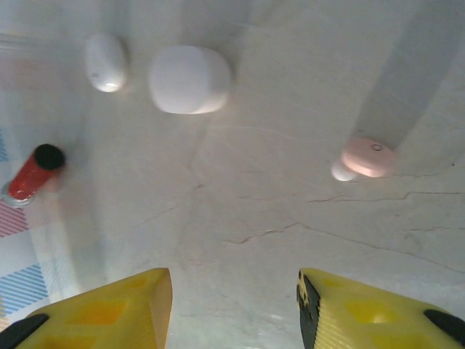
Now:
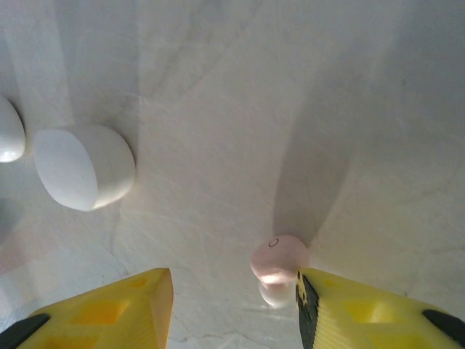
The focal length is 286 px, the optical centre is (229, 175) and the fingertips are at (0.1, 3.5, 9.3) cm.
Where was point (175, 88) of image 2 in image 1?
[282, 15]
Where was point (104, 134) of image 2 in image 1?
[214, 55]
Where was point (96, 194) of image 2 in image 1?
[203, 99]
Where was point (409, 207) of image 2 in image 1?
out of view
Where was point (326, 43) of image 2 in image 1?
out of view
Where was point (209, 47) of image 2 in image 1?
out of view
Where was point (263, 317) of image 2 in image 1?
[326, 206]
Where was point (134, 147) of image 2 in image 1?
[234, 69]
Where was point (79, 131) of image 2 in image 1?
[199, 47]
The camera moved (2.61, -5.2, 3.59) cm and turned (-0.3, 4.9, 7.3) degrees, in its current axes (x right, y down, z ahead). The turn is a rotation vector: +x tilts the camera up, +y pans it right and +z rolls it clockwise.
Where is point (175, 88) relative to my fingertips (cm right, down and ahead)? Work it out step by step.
Match in image 1: (282, 15)
Lens distortion: small
With the camera's turn undone = (282, 15) rotated by (0.3, -4.9, -7.3) degrees = (237, 11)
Shift in y = 11 - 88 = -77 px
Pixels from centre = 11 - 175 = -164 px
Depth = (focal length × move down - pixels from centre × move ahead) / shift = (286 × (-5.2) - (-164) × 3.59) / (-77) = (-1487.2 - (-588.76)) / (-77) = -898.44 / (-77) = 11.7 cm
Right of the camera = (x - centre x) × depth / focal length = (175 - 229) × 11.7 / 286 = -2.2 cm
Down from the camera = (y - centre y) × depth / focal length = (88 - 175) × 11.7 / 286 = -3.6 cm
From the fingertips = (right, down, depth) - fingertips = (-2.2, -3.6, 11.7) - (0.1, 3.5, 9.3) = (-2.3, -7.1, 2.4) cm
Between the fingers? no
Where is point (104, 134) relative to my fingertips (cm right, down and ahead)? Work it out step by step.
Match in image 1: (214, 55)
Lens distortion: small
With the camera's turn undone = (214, 55) rotated by (0.3, -4.9, -7.3) degrees = (174, 56)
Shift in y = 56 - 134 = -78 px
Pixels from centre = 56 - 175 = -119 px
Depth = (focal length × move down - pixels from centre × move ahead) / shift = (286 × (-5.2) - (-119) × 3.59) / (-78) = (-1487.2 - (-427.21)) / (-78) = -1059.99 / (-78) = 13.6 cm
Right of the camera = (x - centre x) × depth / focal length = (104 - 229) × 13.6 / 286 = -5.9 cm
Down from the camera = (y - centre y) × depth / focal length = (134 - 175) × 13.6 / 286 = -1.9 cm
From the fingertips = (right, down, depth) - fingertips = (-5.9, -1.9, 13.6) - (0.1, 3.5, 9.3) = (-6.0, -5.4, 4.3) cm
Between the fingers? no
